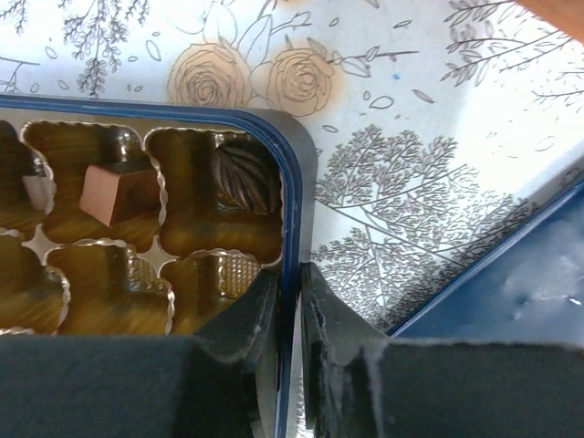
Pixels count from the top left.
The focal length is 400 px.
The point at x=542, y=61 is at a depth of thirteen centimetres.
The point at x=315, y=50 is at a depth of fifteen centimetres.
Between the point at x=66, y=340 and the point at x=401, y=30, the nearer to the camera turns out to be the point at x=66, y=340.
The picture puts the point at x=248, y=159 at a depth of sixteen centimetres.
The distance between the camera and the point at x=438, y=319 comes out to sixteen centimetres.
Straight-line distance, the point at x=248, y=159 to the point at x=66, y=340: thirteen centimetres.
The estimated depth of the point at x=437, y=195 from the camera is fifteen centimetres.
